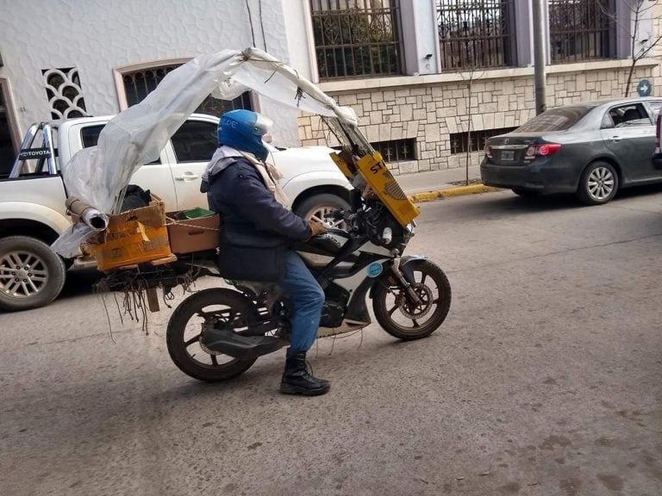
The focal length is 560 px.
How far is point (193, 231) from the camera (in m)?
3.398
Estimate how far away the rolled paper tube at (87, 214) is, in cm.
310.0
